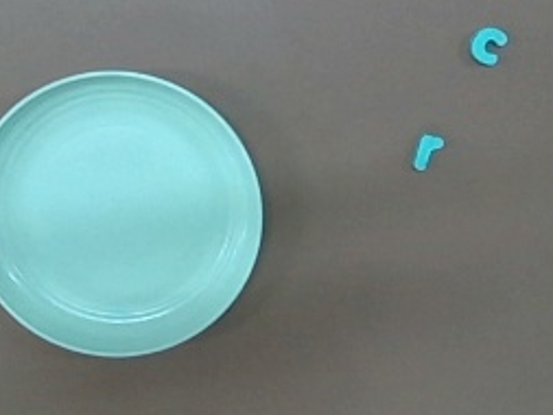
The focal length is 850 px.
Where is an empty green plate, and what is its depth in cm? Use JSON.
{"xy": [114, 212], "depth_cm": 58.8}
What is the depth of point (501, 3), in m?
0.574
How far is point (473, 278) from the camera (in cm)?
61.5
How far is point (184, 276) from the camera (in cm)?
59.7
